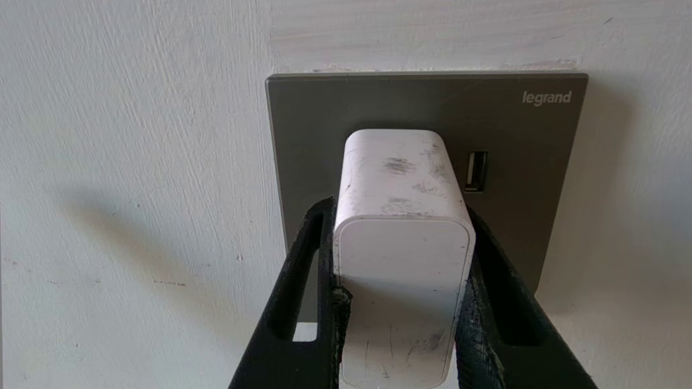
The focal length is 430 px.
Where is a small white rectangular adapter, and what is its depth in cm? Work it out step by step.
Pixel: (404, 230)
Opposite edges: (333, 257), (470, 261)
Apparent span = √((470 - 333)² + (261 - 257)²) = 137 px
Real span ≈ 2.8 cm
Depth = focal length × real span / apparent span = 430 × 2.8 / 137 = 8.8 cm
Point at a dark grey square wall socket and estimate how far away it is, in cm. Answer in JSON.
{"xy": [502, 115], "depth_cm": 10.9}
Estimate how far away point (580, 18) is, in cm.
11.1
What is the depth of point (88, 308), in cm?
16.4
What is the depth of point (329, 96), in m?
0.111
